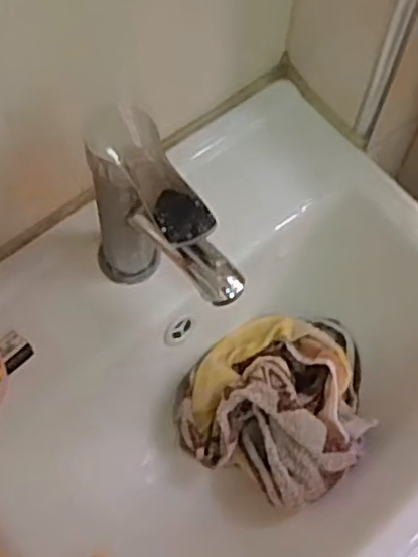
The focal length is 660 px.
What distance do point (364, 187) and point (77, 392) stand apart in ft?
0.972

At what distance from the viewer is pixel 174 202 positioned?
354mm

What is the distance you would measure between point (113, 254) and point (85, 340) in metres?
0.077

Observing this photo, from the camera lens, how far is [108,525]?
1.667 feet

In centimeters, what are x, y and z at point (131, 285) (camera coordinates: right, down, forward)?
(-5.9, 0.6, 50.9)

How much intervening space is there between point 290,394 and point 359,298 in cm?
12.2

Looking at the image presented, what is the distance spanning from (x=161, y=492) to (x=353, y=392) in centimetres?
19.0

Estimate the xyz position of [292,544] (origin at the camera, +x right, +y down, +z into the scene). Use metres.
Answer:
(0.071, 0.227, 0.544)

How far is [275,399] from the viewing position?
0.502 m

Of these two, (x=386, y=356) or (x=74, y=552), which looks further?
(x=386, y=356)

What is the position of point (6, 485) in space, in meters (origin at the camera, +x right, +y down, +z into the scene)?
(-0.143, 0.147, 0.462)

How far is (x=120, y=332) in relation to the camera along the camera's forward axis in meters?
0.520

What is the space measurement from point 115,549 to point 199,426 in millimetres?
116

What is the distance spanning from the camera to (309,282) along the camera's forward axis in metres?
0.606

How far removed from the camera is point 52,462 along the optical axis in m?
0.494

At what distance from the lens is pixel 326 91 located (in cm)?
57.3

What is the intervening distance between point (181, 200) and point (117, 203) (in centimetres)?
8.5

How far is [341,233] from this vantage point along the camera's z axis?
59.0cm

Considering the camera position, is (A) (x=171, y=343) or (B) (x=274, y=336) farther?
(B) (x=274, y=336)

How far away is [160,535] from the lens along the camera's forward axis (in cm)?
52.4

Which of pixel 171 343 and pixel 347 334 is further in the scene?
pixel 347 334
